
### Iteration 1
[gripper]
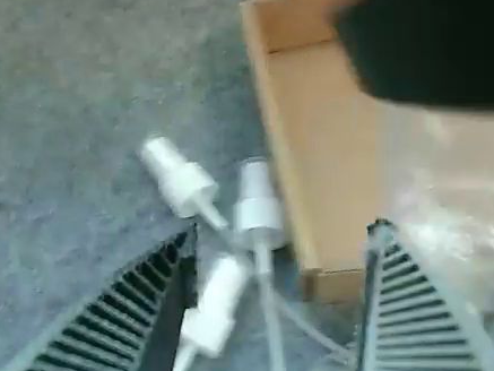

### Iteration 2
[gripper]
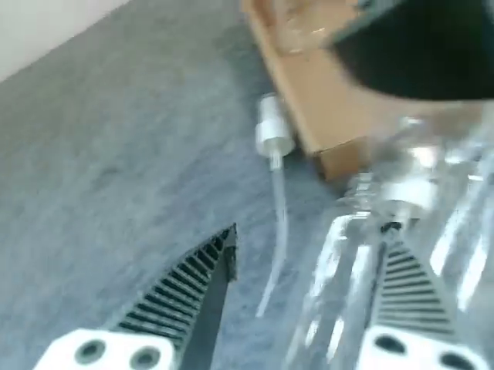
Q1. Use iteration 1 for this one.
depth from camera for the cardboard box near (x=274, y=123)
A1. ~22.3 centimeters

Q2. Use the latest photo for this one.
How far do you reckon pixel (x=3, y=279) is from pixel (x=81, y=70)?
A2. ~20.3 centimeters

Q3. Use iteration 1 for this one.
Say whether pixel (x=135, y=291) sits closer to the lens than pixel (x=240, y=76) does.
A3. yes

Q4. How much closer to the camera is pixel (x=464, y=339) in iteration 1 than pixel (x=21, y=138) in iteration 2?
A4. 24.6 centimeters

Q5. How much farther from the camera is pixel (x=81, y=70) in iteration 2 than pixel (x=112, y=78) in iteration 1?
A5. 4.9 centimeters

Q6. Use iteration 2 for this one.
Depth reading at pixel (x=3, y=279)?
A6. ~27.3 centimeters

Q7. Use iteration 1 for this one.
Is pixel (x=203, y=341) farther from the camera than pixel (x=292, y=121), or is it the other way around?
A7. pixel (x=292, y=121)

